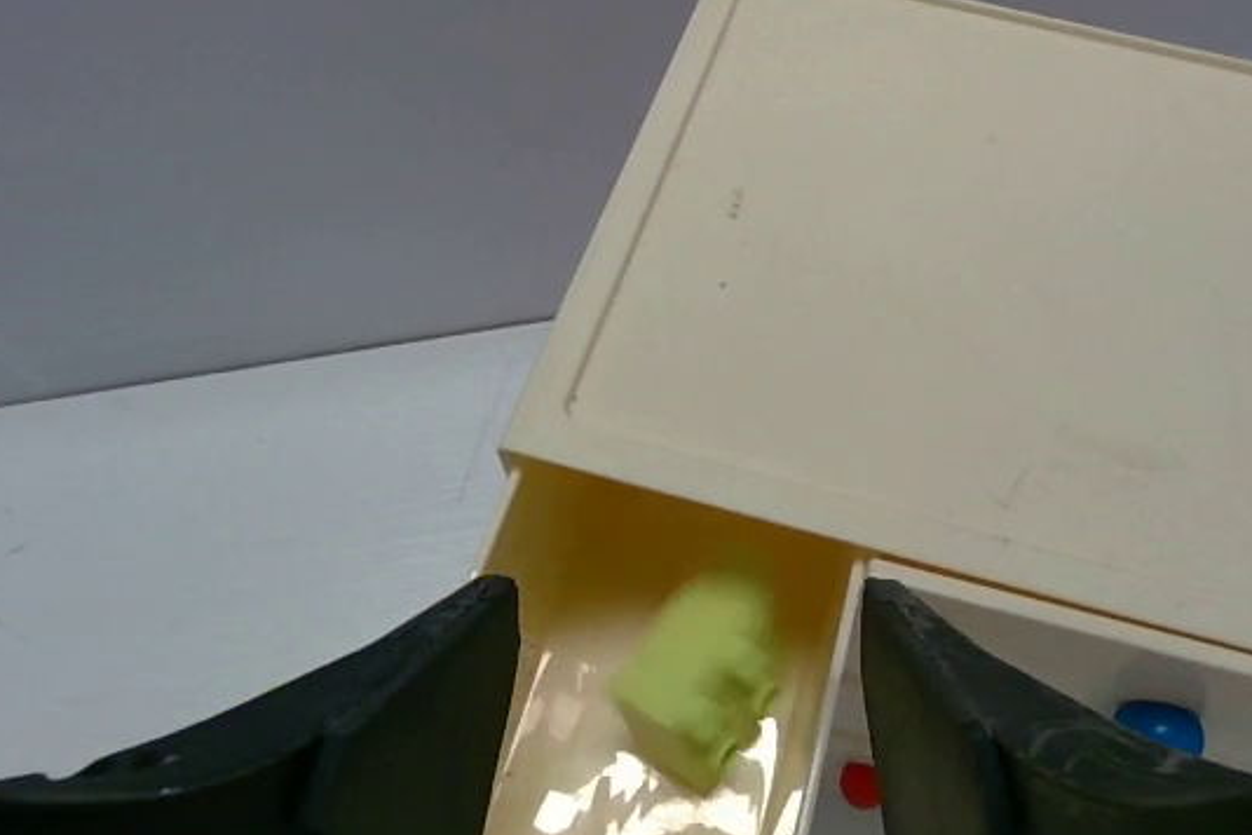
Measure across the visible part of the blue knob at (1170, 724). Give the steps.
Real size ≈ 2.0 cm
Endpoints: (1121, 704), (1203, 738)
Size in the image = √((1203 − 1121)² + (738 − 704)²) = 89 px
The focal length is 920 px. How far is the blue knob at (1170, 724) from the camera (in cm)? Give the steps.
Depth = focal length × real size ÷ size in the image = 920 × 2.0 ÷ 89 = 20.7 cm
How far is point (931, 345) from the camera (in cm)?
19.9
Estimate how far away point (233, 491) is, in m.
0.439
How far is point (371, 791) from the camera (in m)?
0.089
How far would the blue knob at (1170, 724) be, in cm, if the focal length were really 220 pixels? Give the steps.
Depth = focal length × real size ÷ size in the image = 220 × 2.0 ÷ 89 = 4.9 cm
